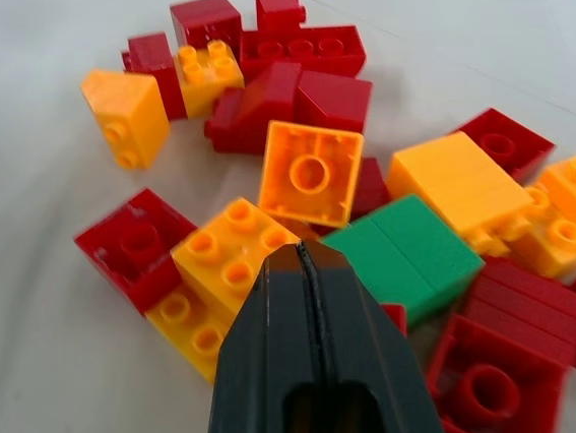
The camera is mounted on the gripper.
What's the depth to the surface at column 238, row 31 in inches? 7.4
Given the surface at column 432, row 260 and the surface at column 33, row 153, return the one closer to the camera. surface at column 432, row 260
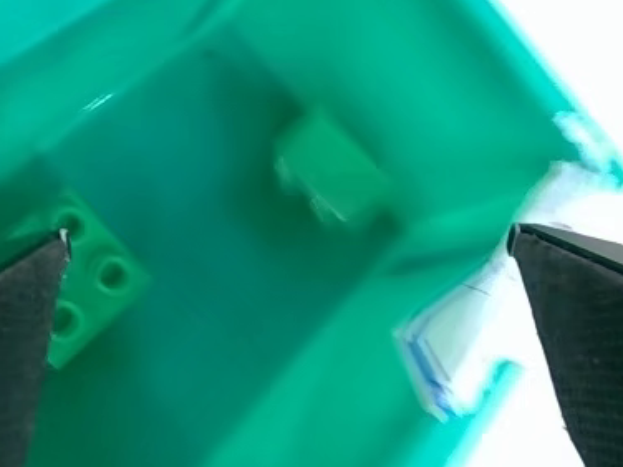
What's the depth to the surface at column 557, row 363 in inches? 3.8
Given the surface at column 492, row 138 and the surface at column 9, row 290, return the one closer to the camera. surface at column 9, row 290
